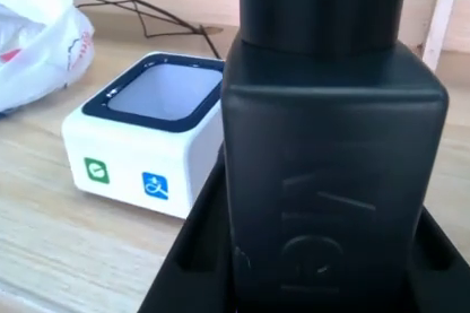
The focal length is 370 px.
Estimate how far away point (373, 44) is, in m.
0.065
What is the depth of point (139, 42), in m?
0.542
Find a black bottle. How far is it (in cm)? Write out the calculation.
Location: (336, 100)
Edges: (226, 153), (435, 153)
Size in the image = 435 − 226 = 209 px
True size ≈ 3.4 cm
Depth = focal length × true size / size in the image = 370 × 3.4 / 209 = 6.0 cm
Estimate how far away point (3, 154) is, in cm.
30.9
